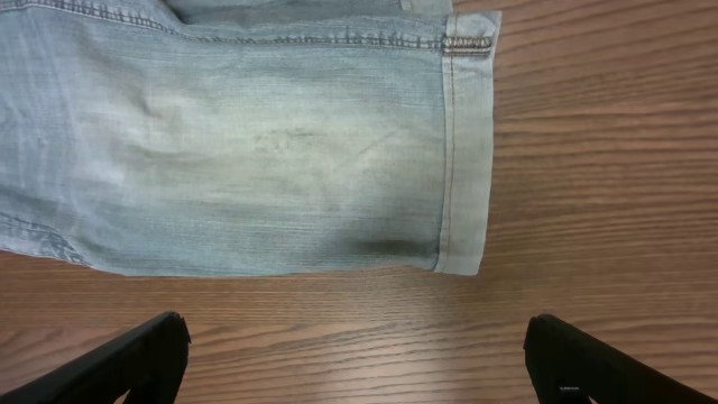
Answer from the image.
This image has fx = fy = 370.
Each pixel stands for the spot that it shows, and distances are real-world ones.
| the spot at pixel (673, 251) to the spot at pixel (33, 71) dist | 53.3 cm |
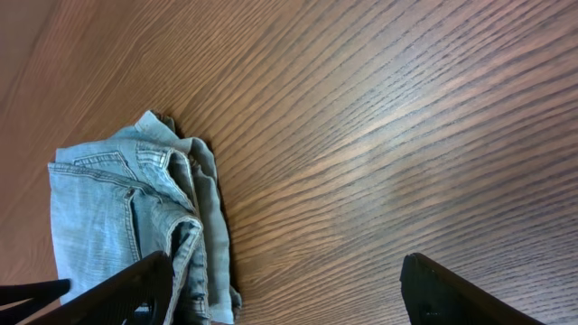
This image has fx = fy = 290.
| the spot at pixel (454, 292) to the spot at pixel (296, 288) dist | 22.1 cm |
